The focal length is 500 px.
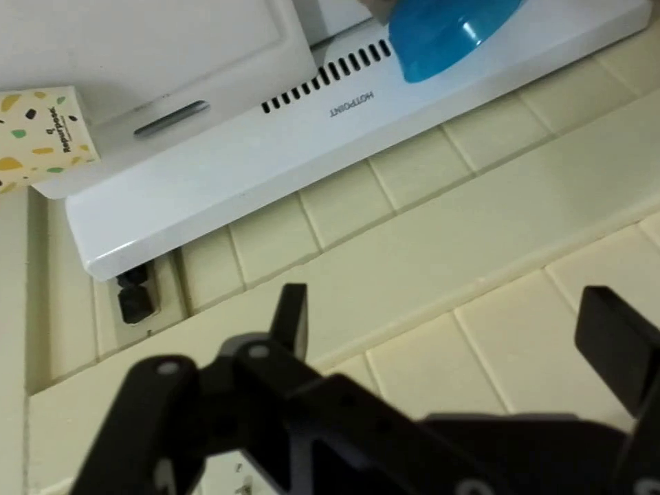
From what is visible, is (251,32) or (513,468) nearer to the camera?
(513,468)

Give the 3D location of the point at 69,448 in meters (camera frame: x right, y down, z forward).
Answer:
(-0.221, 0.171, 0.436)

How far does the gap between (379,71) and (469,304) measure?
0.237 metres

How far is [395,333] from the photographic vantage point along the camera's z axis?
40.8 centimetres

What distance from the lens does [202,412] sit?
0.364 feet

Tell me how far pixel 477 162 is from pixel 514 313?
0.159 meters

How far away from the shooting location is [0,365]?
511 mm

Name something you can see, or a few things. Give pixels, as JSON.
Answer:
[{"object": "bowl", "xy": [453, 31]}]

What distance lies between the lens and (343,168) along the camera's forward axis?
52.5 cm

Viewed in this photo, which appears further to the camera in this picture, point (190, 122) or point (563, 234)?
point (190, 122)

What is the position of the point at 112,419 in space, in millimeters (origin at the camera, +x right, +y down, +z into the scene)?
(-40, 31, 93)

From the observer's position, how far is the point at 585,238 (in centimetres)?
39.5

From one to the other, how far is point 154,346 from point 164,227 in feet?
0.360

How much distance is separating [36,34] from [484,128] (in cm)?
38.5

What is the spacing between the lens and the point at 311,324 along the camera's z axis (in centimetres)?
42.9

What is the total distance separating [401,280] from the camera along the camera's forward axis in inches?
16.68

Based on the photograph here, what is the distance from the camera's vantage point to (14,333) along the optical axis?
1.726ft

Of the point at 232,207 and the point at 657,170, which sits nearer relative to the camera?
the point at 657,170
